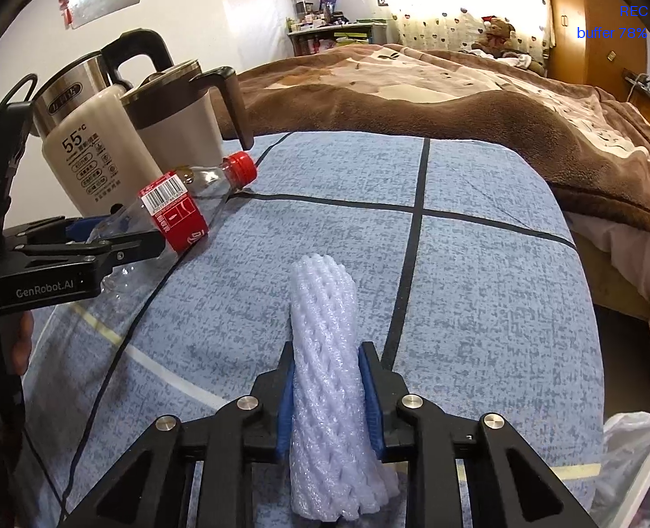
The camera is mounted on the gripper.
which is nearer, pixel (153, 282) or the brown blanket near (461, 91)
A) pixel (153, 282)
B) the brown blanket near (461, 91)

A

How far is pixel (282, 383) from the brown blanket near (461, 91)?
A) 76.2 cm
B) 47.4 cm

A

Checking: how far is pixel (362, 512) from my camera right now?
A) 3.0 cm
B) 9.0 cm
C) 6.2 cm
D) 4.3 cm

C

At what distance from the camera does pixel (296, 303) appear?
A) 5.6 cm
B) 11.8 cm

B

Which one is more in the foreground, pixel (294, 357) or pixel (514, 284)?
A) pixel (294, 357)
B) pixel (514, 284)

A

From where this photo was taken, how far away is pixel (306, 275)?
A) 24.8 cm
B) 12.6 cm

B

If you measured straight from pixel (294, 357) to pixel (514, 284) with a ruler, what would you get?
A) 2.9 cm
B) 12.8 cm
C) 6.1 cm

B

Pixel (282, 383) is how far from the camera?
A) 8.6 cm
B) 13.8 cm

A

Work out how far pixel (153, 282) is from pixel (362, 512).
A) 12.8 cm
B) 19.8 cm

B

